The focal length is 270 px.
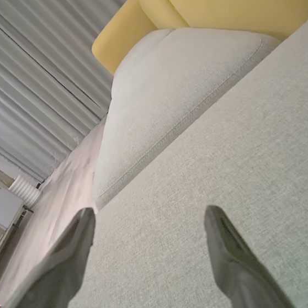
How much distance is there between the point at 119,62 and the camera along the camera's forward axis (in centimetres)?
282.3

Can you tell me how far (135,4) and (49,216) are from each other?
203.0 cm

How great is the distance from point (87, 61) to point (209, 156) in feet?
11.713

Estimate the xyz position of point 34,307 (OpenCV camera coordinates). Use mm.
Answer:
(-29, 37, 60)

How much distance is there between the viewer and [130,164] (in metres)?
0.628

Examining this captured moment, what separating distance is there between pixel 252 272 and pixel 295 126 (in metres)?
0.198

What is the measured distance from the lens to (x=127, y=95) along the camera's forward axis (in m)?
1.086

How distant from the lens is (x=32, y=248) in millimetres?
2095

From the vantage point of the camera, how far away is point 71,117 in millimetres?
3786

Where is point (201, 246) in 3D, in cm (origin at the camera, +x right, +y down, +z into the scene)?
(3.8, 7.4, 21.2)

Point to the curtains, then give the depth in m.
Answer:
(30, 78), 3.561 m

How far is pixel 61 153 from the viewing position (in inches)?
155.13

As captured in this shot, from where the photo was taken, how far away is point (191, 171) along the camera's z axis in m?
0.304

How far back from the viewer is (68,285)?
7.3cm

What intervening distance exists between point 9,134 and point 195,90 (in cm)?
381.1

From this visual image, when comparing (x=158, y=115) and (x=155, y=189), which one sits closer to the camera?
(x=155, y=189)

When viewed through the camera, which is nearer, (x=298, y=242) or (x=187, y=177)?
(x=298, y=242)

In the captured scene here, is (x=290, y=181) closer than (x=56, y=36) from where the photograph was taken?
Yes
